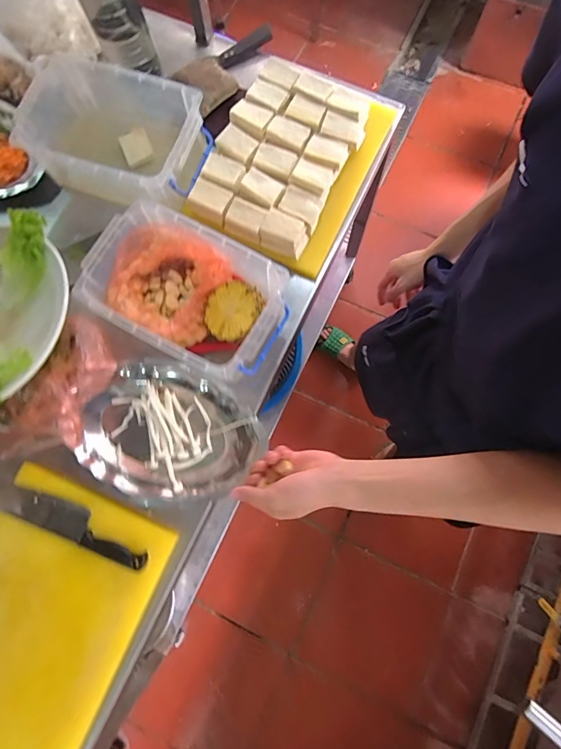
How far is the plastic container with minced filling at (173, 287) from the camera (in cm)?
72.4
